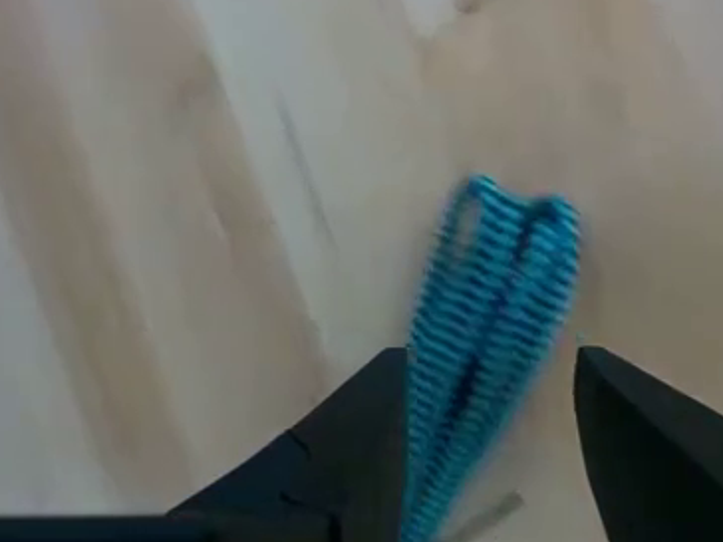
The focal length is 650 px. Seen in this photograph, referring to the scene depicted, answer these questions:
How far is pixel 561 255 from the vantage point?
112 mm

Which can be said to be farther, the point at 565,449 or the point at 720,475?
the point at 565,449

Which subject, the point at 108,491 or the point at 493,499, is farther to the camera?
the point at 108,491

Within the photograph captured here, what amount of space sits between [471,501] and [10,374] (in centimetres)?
12.7

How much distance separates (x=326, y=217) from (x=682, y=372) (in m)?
0.077

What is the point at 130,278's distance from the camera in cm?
16.3

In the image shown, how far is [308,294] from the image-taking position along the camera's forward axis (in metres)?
0.142

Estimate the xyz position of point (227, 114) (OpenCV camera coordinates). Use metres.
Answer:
(-0.029, -0.035, 0.149)

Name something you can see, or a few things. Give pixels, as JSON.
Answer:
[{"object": "blue cable", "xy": [479, 356]}]

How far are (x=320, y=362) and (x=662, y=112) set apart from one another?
8.4cm

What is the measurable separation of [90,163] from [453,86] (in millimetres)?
94

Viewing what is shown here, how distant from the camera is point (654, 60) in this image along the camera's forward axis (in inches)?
4.30

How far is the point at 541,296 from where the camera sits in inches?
4.47

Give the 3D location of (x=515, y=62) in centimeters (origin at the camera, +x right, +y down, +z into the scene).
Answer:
(2.9, -4.0, 12.0)

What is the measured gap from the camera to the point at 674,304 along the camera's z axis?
4.31 inches

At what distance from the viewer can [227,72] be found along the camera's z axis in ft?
0.488

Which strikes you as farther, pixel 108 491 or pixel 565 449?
pixel 108 491

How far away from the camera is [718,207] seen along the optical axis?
106 mm
